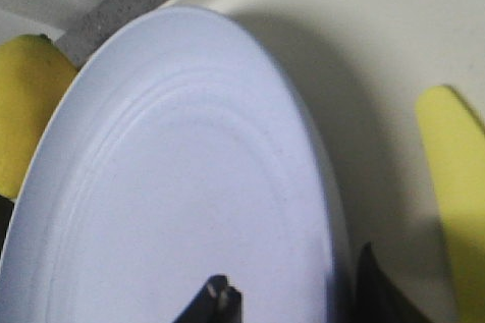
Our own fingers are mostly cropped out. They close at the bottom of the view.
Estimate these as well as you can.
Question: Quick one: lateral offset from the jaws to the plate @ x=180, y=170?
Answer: Left 48mm

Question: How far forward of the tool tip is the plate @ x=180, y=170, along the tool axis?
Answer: 100mm

